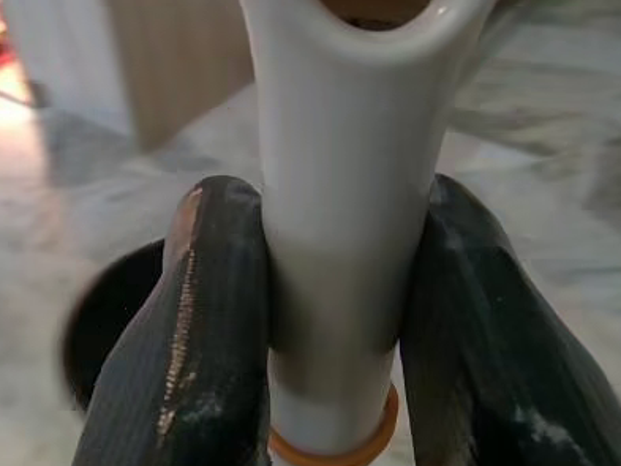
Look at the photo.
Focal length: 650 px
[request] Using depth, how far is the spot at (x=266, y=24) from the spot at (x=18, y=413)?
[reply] Around 98.1 cm, point to point.
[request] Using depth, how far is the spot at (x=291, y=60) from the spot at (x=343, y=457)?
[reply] Around 7.3 cm, point to point.
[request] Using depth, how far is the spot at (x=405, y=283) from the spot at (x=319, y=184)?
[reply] Around 2.2 cm, point to point.
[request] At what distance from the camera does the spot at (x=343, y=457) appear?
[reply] The spot at (x=343, y=457) sits about 11.1 cm away.
